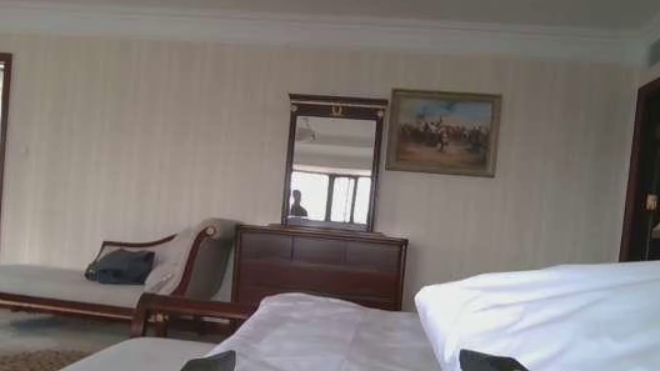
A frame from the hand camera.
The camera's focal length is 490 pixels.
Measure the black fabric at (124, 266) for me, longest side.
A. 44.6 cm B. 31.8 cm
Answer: A
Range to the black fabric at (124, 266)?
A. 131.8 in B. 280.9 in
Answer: A
